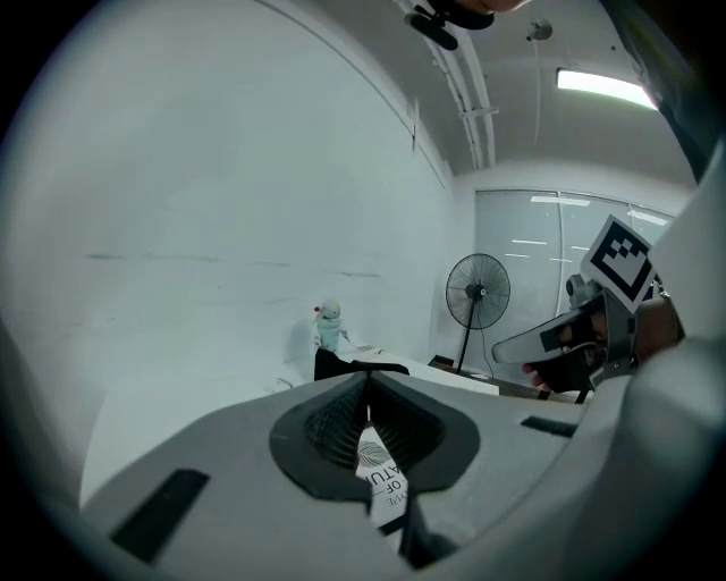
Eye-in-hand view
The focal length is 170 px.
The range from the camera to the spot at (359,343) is 80.8 cm.
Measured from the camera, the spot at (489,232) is 175.2 cm away.
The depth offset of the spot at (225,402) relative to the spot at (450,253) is -166.6 cm.
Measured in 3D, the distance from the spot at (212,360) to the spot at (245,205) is 41.9 cm.
